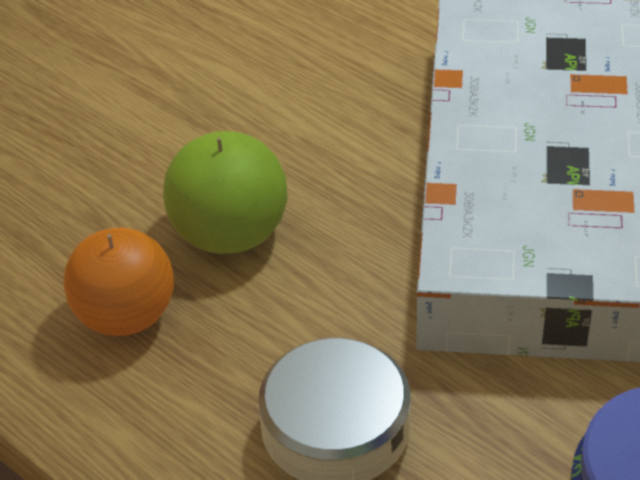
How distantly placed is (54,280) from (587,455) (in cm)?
39.7

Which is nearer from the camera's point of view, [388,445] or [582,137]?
[388,445]

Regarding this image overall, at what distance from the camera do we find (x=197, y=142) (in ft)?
3.04

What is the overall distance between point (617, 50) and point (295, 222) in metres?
0.24

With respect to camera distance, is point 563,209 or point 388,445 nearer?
point 388,445

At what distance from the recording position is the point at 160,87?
1066mm

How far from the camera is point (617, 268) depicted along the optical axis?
860 millimetres

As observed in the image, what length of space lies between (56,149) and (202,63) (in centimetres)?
12.9

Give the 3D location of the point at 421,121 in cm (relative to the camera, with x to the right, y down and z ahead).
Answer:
(7.0, -8.2, 103.1)

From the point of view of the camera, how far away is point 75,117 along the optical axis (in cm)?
104.8

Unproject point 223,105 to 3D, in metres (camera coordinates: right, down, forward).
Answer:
(-0.068, -0.095, 1.050)

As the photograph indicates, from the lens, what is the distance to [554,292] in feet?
2.79

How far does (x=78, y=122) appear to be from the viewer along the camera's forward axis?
1044mm

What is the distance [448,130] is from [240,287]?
0.16 meters

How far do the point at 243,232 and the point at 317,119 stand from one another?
6.01 inches

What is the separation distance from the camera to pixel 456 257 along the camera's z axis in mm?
870

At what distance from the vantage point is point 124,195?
0.99m

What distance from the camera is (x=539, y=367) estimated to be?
0.88m

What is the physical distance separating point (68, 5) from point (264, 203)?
31.4 centimetres

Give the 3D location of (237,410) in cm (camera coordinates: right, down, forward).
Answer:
(-4.8, 9.9, 86.9)
